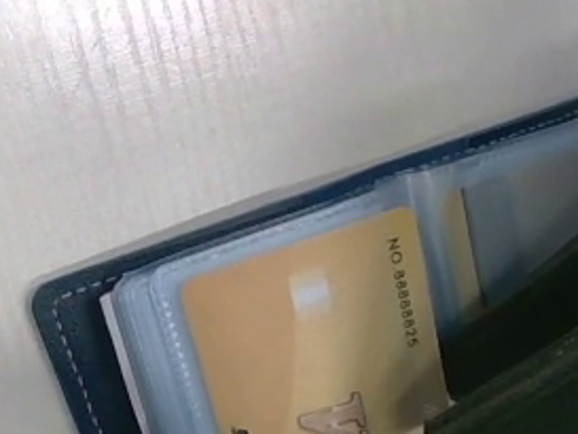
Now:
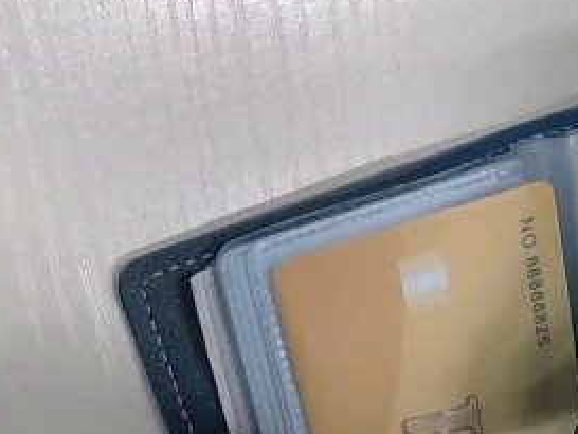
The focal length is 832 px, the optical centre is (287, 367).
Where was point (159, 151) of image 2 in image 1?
[60, 195]
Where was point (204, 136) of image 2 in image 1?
[99, 181]
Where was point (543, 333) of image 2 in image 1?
[411, 336]
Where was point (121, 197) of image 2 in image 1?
[29, 235]
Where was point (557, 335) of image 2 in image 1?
[424, 337]
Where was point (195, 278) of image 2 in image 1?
[104, 298]
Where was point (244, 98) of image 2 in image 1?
[132, 148]
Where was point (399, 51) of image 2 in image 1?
[265, 105]
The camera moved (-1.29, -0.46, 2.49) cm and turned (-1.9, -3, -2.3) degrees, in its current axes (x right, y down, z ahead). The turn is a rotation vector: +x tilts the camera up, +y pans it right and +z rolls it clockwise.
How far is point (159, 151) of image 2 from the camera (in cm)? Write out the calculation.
In image 1: (60, 195)
Lens distortion: small
Without the rotation = (60, 195) rotated by (1.9, 3, 2.3) degrees = (112, 160)
Parallax in x = 112 - 159 = -47 px
Pixels from centre = 112 - 287 = -175 px
Depth = (focal length * move right - pixels from centre * move ahead) / parallax = (832 * (-1.29) - (-175) * 2.49) / (-47) = (-1073.28 - (-435.75)) / (-47) = -637.53 / (-47) = 13.6 cm
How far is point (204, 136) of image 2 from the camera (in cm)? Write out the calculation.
In image 1: (99, 181)
Lens distortion: small
Without the rotation = (99, 181) rotated by (1.9, 3, 2.3) degrees = (151, 147)
Parallax in x = 151 - 204 = -53 px
Pixels from centre = 151 - 287 = -136 px
Depth = (focal length * move right - pixels from centre * move ahead) / parallax = (832 * (-1.29) - (-136) * 2.49) / (-53) = (-1073.28 - (-338.64)) / (-53) = -734.64 / (-53) = 13.9 cm
